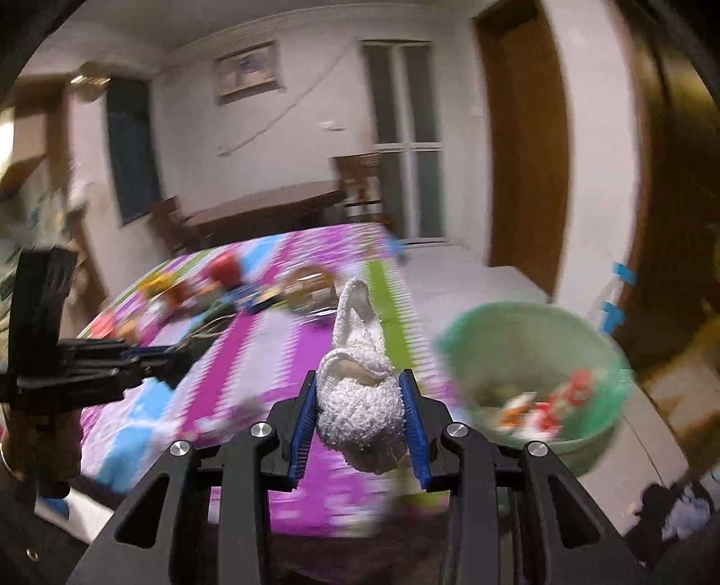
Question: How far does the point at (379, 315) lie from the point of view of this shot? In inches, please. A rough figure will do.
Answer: 14 in.

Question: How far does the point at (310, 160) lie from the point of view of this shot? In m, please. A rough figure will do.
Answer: 2.19 m.

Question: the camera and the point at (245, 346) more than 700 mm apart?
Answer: No.

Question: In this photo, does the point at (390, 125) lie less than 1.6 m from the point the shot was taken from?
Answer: No.

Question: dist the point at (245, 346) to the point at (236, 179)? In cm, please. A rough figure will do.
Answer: 244 cm.

